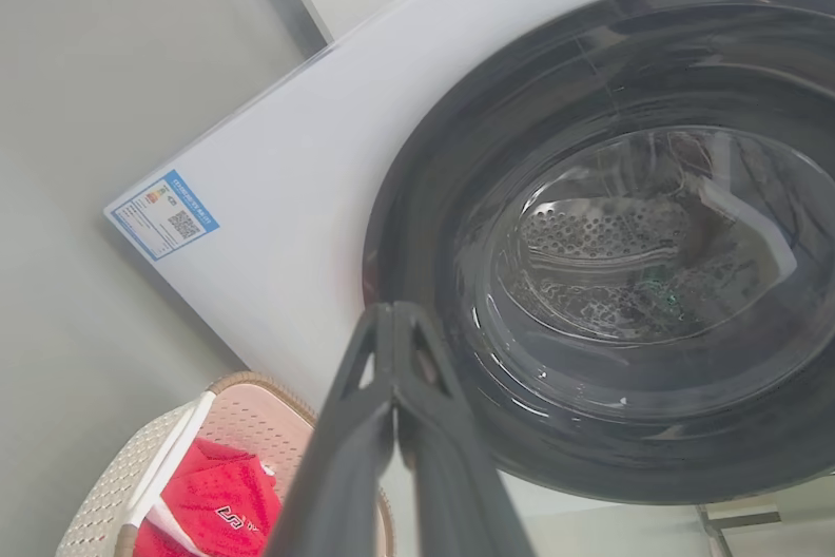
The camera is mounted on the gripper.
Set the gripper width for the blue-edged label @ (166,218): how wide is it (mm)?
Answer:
67
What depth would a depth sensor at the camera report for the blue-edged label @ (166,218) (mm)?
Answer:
536
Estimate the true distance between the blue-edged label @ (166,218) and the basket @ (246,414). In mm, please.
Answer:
219
